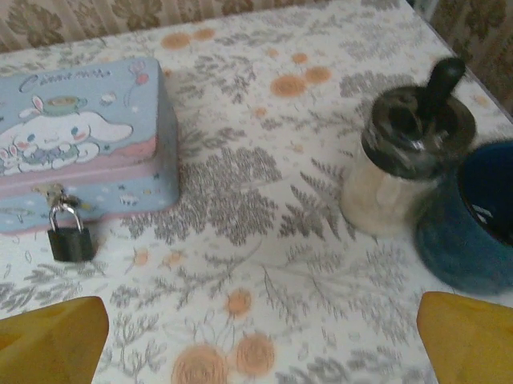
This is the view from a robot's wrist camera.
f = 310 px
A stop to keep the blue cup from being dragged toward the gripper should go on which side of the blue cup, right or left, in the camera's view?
Left.
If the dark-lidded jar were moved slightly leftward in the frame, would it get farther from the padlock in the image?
No.
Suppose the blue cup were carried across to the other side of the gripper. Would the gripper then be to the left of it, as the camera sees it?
No.
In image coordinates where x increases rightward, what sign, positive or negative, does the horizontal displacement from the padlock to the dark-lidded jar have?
Positive.
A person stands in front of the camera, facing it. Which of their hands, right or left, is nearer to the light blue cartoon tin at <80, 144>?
Right.
